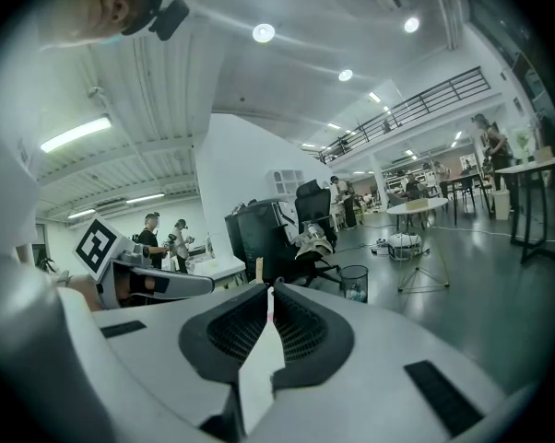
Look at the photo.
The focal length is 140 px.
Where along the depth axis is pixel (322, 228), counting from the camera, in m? 1.577 m
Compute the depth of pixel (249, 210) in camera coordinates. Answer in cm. 177.8 cm
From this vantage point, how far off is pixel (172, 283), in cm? 14.6 cm
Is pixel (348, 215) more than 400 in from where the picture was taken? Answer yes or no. no
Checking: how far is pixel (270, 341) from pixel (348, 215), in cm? 447.6 cm
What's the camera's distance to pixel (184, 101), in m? 1.381 m
